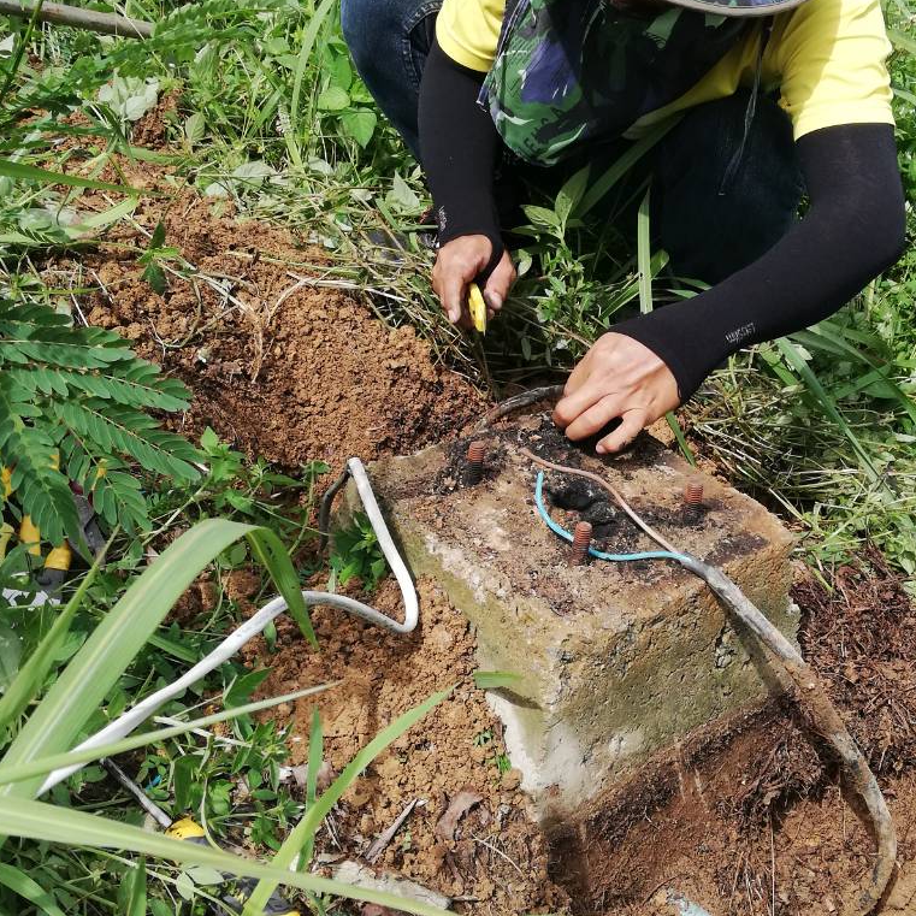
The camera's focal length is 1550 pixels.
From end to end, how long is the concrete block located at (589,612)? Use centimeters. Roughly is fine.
About 39 centimeters.
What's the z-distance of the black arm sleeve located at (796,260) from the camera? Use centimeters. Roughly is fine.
About 154 centimeters.
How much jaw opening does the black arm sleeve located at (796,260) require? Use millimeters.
About 88 millimeters.
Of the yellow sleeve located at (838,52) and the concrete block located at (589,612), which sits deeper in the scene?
The yellow sleeve.
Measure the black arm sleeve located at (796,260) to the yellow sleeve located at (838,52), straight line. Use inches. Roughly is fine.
About 9 inches.
